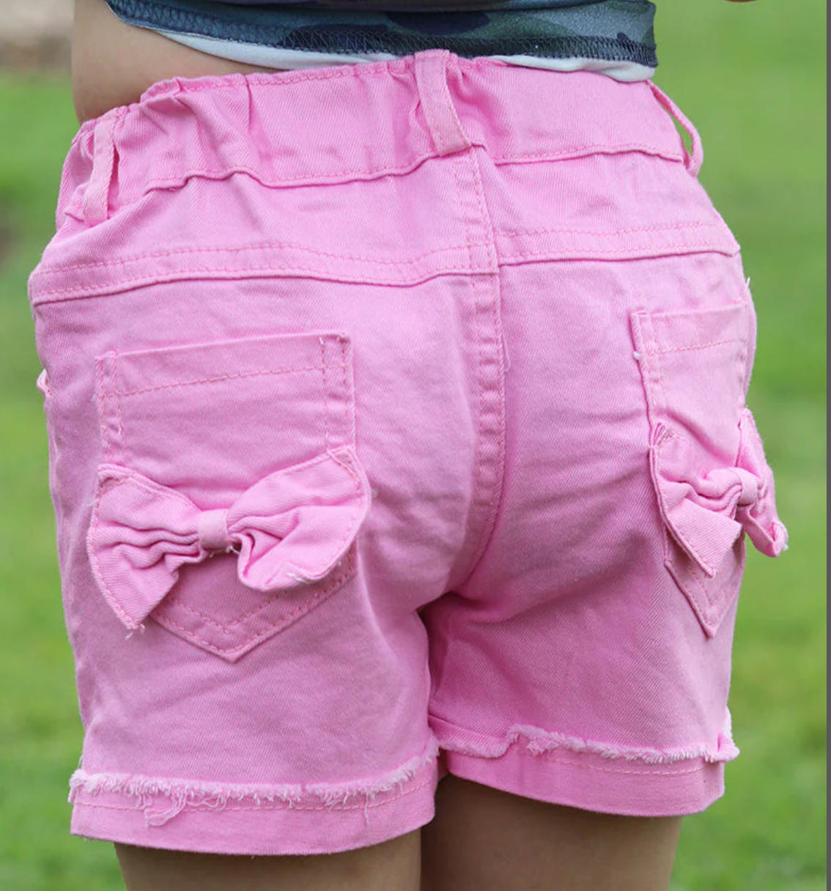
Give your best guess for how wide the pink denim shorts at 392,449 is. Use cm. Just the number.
25.0
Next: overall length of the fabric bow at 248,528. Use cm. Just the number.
8.7
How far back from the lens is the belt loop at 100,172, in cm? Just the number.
73.8
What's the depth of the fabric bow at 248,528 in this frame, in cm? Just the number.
70.8
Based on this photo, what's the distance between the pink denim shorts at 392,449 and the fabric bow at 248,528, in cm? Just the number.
5.2
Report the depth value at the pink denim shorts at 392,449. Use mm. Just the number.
721
